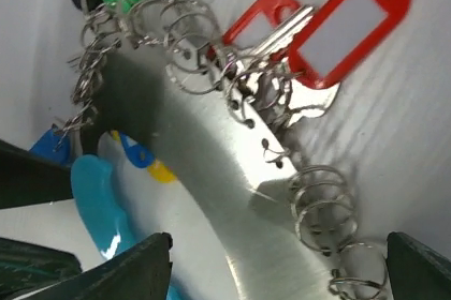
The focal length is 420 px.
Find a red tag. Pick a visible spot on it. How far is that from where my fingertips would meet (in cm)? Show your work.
Where the fingertips would meet: at (279, 240), depth ≈ 14.9 cm
Red tag: at (372, 3), depth ≈ 13.7 cm
Ahead = object depth − fingertip depth = 13.7 − 14.9 = -1.2 cm
Right of the fingertips ≈ 3.0 cm
Down from the fingertips ≈ -7.9 cm
Total distance = √(ahead² + right² + down²) = √((-1.2)² + 3.0² + (-7.9)²) = 8.5 cm
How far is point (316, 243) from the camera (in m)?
0.17
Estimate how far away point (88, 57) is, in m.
0.20
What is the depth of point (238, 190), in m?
0.18
